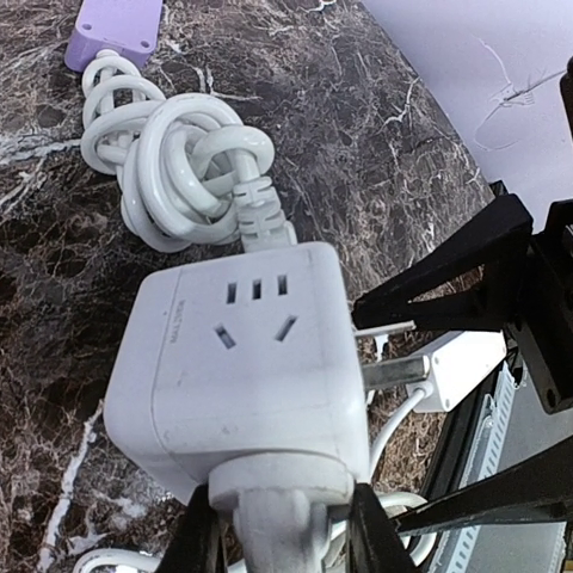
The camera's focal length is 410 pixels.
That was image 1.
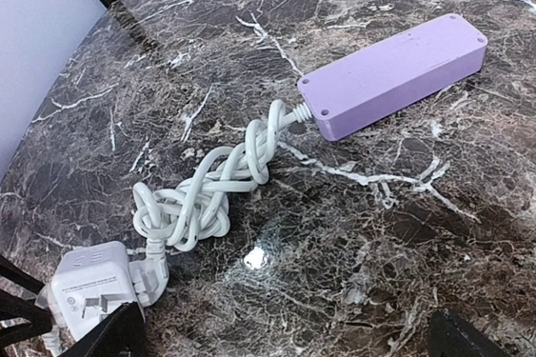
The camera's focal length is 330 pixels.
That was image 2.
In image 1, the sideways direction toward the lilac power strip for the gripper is left.
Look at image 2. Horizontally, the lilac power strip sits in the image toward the right.
